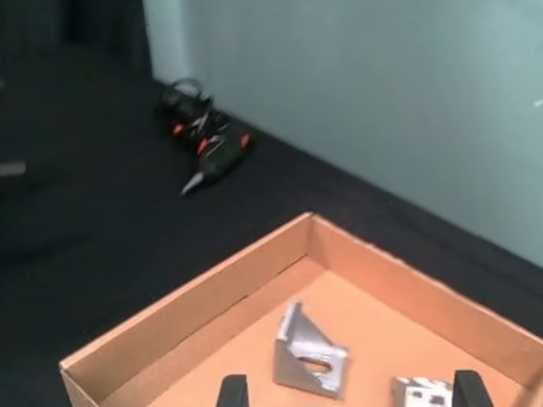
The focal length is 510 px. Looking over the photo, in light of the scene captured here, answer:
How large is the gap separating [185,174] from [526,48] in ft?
1.455

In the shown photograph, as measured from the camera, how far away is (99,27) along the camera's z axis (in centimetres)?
91.5

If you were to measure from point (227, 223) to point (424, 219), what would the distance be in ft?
0.589

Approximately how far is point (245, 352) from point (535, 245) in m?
0.543

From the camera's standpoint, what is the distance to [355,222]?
17.73 inches

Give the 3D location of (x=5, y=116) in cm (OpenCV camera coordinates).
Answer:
(-28.7, -9.4, 57.5)

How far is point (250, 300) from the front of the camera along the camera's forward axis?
0.361 m

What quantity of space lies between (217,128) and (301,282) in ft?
0.657

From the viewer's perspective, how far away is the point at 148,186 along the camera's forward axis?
0.479 meters

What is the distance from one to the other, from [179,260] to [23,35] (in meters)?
0.579

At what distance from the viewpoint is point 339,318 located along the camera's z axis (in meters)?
0.352

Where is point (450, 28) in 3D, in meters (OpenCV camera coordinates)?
(0.241, -0.235, 0.668)

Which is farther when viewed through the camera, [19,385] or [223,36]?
[223,36]

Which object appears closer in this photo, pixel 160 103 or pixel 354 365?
pixel 354 365

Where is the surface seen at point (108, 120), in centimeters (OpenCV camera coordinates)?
(-18.0, -9.3, 58.3)

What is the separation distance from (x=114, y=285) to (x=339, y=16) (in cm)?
58.9

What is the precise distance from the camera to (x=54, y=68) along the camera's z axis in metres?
0.697

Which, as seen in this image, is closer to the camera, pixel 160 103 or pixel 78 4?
pixel 160 103

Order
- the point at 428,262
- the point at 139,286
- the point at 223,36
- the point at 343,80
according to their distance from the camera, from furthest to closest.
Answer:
the point at 223,36
the point at 343,80
the point at 428,262
the point at 139,286

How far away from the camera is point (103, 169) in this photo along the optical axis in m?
0.498

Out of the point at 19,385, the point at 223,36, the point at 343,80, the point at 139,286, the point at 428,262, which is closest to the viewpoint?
the point at 19,385

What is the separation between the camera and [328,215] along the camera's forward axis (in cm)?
45.6

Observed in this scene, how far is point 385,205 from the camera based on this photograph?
47.3 cm
